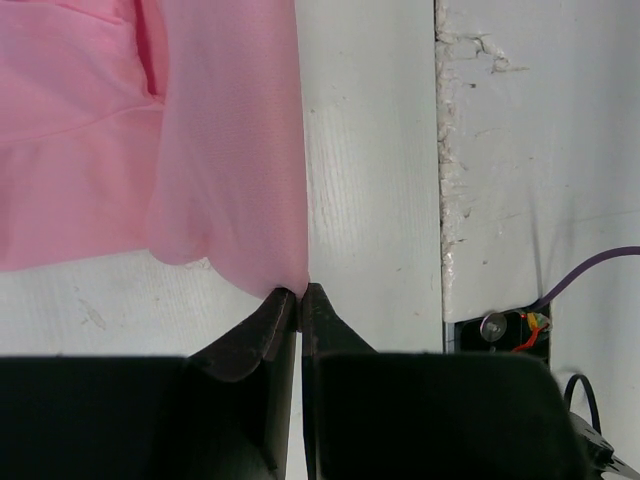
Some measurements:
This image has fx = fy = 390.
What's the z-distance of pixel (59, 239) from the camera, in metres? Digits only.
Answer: 0.27
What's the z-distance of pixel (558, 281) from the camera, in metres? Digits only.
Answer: 0.39
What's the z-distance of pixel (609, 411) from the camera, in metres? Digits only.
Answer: 0.45
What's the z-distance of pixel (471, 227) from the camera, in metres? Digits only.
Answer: 0.35
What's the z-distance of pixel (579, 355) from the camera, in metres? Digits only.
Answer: 0.42
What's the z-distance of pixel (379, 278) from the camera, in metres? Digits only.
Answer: 0.34
